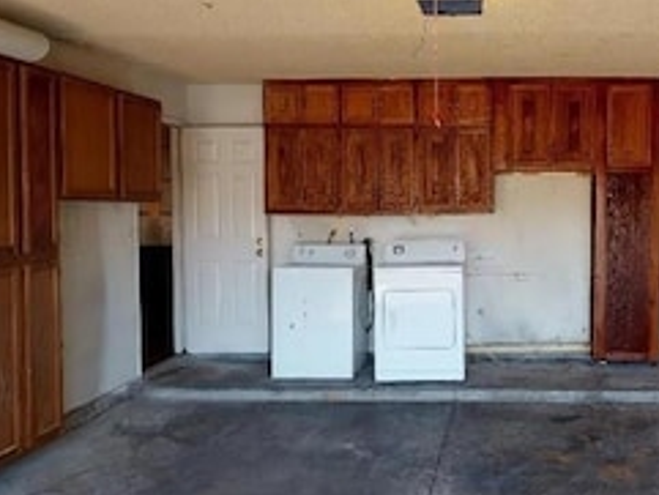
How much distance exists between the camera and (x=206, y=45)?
4355 millimetres

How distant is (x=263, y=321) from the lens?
5.95 metres

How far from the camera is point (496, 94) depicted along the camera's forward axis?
16.8 ft

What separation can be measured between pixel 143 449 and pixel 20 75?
2038 mm

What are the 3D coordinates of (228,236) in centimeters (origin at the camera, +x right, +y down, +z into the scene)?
(-74, -10, 601)

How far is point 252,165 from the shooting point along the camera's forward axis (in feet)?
19.5

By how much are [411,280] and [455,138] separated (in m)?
1.22

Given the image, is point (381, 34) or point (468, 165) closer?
point (381, 34)

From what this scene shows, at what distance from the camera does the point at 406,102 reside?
5308 mm

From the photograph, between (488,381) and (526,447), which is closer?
(526,447)

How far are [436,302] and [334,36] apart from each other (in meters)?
1.93

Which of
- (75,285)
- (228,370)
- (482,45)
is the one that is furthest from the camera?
(228,370)

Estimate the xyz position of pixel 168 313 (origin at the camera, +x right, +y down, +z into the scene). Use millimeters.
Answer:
(-1188, 513, 6050)

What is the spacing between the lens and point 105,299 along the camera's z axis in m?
5.03

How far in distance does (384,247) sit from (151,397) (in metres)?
1.96

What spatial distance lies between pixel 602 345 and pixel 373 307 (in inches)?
71.5

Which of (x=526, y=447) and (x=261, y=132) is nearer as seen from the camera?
(x=526, y=447)

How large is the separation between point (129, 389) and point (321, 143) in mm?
2199

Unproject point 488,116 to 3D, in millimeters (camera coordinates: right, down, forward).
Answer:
(1236, -1013, 5147)

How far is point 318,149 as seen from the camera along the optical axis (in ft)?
18.3

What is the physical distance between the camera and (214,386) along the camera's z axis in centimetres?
511

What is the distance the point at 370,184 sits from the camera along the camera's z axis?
5.47 m

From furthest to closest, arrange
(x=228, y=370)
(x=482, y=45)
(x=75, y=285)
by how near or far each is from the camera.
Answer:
(x=228, y=370) > (x=75, y=285) > (x=482, y=45)
